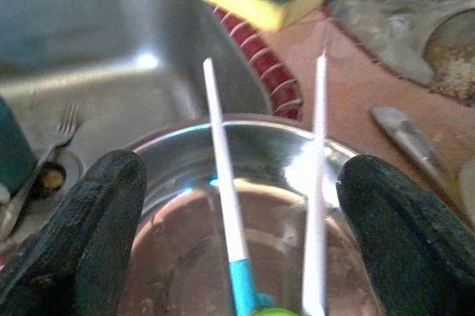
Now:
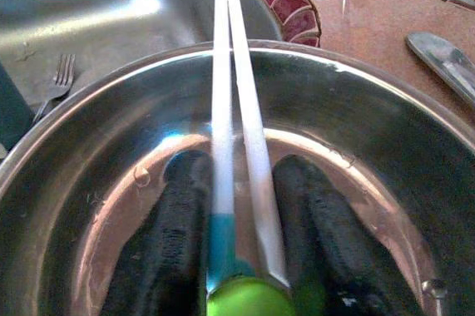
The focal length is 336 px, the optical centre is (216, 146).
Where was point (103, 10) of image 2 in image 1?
[106, 65]
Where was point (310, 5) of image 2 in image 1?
[293, 79]
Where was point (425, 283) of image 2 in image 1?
out of view
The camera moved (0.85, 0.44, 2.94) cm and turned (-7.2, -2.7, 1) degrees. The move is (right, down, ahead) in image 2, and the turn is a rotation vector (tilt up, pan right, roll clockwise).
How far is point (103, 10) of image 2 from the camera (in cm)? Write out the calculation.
Match in image 1: (106, 65)
Lens distortion: small
With the camera's turn undone = (106, 65) rotated by (7.2, 2.7, -1) degrees = (118, 22)
Disparity in x = 118 - 103 = 15 px
Pixels from centre = 118 - 216 = -98 px
Depth = (focal length * move right - pixels from centre * move ahead) / disparity = (336 * 0.85 - (-98) * 2.94) / 15 = (285.6 - (-288.12)) / 15 = 573.72 / 15 = 38.2 cm
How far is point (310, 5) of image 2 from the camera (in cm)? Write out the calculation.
Match in image 1: (293, 79)
Lens distortion: small
With the camera's turn undone = (293, 79) rotated by (7.2, 2.7, -1) degrees = (311, 31)
Disparity in y = 31 - 5 = 26 px
Pixels from centre = 31 - 146 = -115 px
Depth = (focal length * move down - pixels from centre * move ahead) / disparity = (336 * 0.44 - (-115) * 2.94) / 26 = (147.84 - (-338.1)) / 26 = 485.94 / 26 = 18.7 cm
